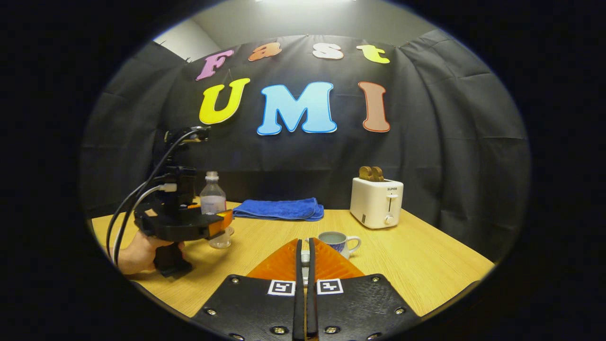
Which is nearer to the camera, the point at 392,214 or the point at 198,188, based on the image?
the point at 392,214

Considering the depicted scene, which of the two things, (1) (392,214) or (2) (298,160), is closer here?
(1) (392,214)

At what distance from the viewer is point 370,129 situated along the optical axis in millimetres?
611

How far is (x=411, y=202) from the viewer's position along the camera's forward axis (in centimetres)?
57.9

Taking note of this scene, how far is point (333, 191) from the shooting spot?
640 mm

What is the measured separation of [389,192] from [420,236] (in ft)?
0.634

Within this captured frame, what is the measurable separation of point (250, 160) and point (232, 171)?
11.3cm

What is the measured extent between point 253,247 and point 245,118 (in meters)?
0.608

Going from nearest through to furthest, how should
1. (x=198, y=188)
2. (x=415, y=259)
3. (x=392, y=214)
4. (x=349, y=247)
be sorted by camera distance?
(x=415, y=259) → (x=349, y=247) → (x=392, y=214) → (x=198, y=188)

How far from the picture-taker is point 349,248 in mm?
327

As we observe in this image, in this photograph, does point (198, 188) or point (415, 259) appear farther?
point (198, 188)

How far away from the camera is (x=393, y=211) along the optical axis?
388mm

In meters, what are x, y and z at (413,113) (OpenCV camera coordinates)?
(0.556, -0.347, 0.562)

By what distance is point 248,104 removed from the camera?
2.039ft

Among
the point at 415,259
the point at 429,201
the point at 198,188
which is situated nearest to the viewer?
the point at 415,259

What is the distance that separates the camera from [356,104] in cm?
60.0

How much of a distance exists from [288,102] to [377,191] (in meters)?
0.554

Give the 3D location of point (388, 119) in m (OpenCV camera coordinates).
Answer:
(0.407, -0.296, 0.602)

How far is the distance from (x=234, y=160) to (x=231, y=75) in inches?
22.87

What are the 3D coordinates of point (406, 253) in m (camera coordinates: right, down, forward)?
(0.246, 0.214, 0.251)

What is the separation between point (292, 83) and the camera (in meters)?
0.607

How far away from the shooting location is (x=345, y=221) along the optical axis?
50.6 cm

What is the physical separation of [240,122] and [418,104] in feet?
2.973
